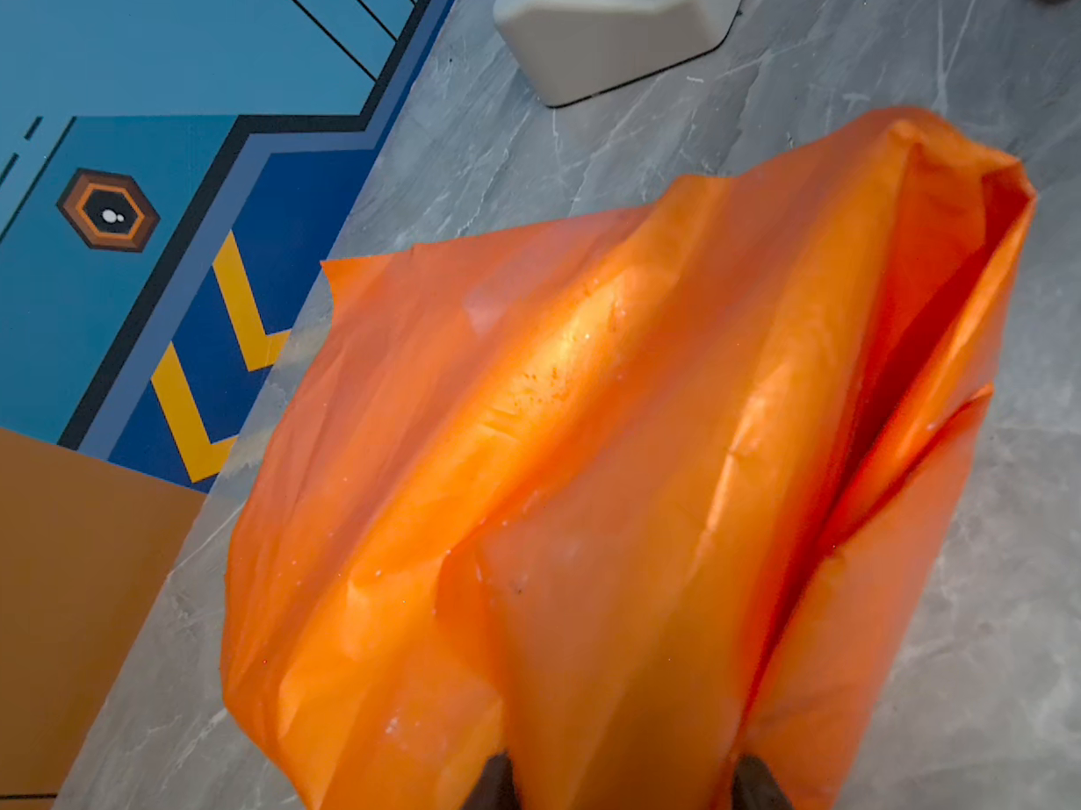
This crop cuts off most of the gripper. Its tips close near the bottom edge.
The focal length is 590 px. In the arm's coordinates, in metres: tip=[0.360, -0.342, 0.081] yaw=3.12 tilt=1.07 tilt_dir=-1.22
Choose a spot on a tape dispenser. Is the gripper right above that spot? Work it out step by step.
Tape dispenser: at (619, 20)
Going straight down, the gripper lands at: (622, 797)
Error right in the picture ≈ -0.022 m
Error up in the picture ≈ 0.288 m
Picture right, in the arm's axes = (cos(yaw), sin(yaw)) = (cos(3.12), sin(3.12)) = (-1.000, 0.022)
Picture up, in the arm's axes = (-sin(yaw), cos(yaw)) = (-0.022, -1.000)
Move = error right × picture right + error up × picture up = -0.022 × (-1.000, 0.022) + 0.288 × (-0.022, -1.000) = (0.016, -0.288) m
Target = tip + move = (0.360, -0.342) + (0.016, -0.288) = (0.376, -0.630) m
Length of the move = √(0.016² + (-0.288)²) = 0.288 m
Lined up (within 0.02 m)? 0.288 ≥ 0.02, so no
